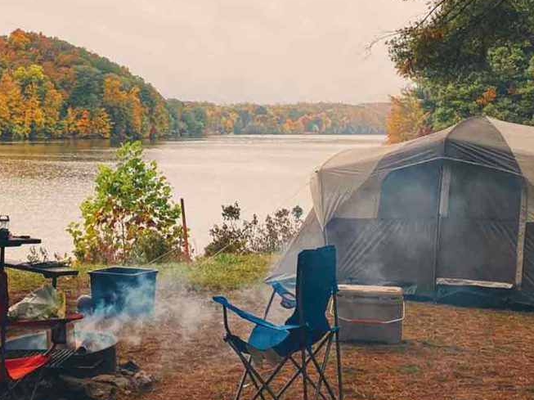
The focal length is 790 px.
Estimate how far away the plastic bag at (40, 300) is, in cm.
443.0
